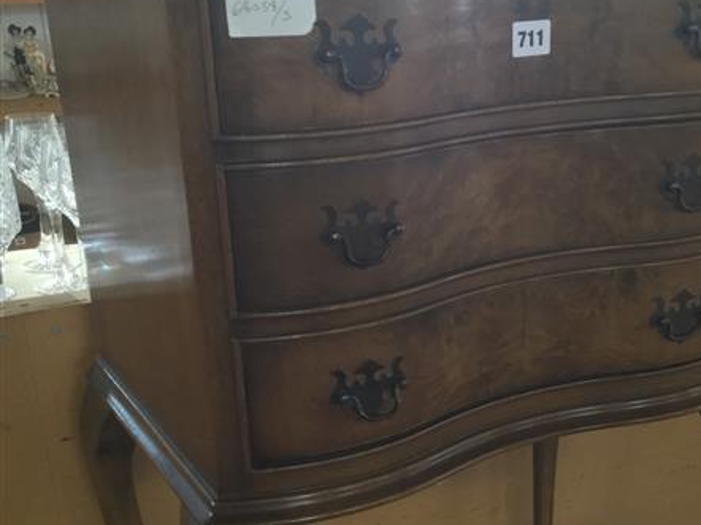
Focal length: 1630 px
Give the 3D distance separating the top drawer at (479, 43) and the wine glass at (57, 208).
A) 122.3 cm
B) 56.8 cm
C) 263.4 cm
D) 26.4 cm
B
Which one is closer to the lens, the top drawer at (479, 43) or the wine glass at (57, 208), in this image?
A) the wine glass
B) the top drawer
B
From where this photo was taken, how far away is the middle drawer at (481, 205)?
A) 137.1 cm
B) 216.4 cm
A
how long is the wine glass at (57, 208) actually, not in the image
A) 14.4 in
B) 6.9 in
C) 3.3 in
B
